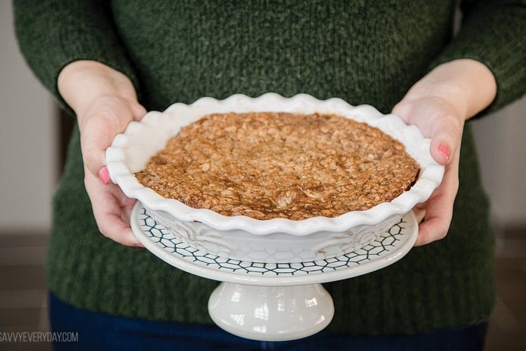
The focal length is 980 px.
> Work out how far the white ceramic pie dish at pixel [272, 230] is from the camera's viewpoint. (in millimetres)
709 mm
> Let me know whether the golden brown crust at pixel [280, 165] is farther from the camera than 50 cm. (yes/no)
yes
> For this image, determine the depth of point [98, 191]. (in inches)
32.9 in
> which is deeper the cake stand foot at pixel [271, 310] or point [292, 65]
point [292, 65]
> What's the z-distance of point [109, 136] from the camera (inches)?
33.0 in
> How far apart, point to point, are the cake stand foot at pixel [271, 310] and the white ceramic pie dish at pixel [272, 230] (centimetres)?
11.8 cm
